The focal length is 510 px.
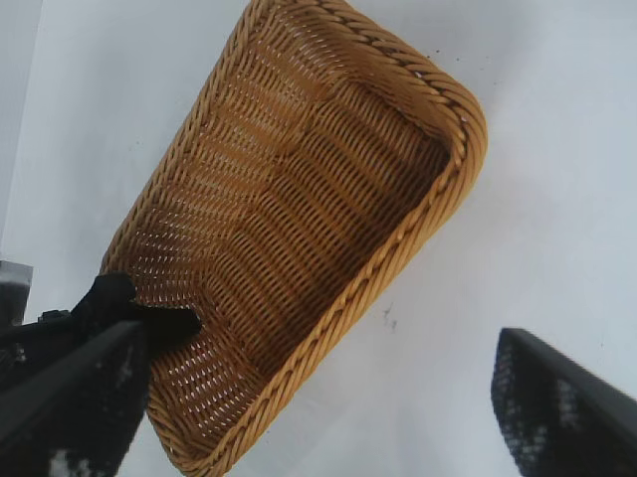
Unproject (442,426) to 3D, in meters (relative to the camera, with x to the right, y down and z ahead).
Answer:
(0.072, 0.119, 0.307)

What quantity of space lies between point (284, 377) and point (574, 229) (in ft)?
0.590

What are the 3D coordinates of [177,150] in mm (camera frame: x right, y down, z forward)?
(-96, -51, 342)

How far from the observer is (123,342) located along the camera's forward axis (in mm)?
107

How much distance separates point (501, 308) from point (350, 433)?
13.0cm

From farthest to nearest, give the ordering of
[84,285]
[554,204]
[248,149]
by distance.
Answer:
[84,285]
[248,149]
[554,204]

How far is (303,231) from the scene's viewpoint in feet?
1.229

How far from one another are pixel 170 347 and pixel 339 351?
0.120 m

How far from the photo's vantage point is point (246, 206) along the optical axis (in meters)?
0.400

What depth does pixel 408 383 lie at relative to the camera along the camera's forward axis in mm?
322

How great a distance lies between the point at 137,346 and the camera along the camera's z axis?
11.4 cm

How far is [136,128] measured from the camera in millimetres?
504

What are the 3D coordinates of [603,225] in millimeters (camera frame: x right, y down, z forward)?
(152, -1, 277)

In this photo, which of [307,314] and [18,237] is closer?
[307,314]

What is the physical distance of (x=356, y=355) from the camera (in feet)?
1.128

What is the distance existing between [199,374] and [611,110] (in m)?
0.307

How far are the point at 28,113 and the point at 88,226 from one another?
202 mm

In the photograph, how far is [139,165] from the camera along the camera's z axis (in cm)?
49.5

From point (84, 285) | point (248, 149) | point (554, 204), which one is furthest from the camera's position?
point (84, 285)

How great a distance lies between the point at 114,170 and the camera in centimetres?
51.4

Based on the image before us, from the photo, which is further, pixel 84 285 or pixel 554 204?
pixel 84 285

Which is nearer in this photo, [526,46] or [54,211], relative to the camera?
[526,46]

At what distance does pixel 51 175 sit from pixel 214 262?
28.0cm
